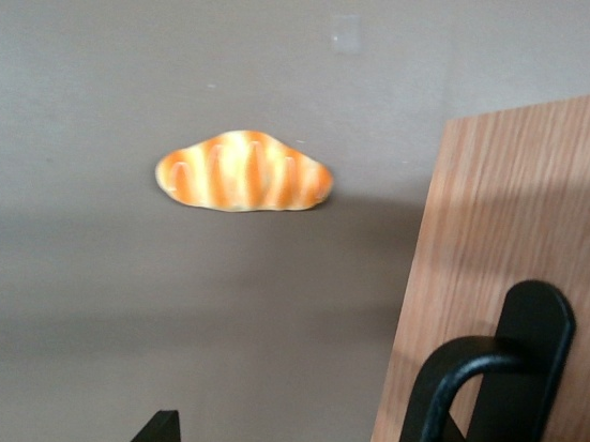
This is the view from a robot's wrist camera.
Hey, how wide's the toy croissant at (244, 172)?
My estimate is 61 mm.
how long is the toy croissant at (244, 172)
I make the toy croissant at (244, 172) about 134 mm.
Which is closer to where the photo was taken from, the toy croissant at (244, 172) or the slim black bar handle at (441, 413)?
The slim black bar handle sits closer.
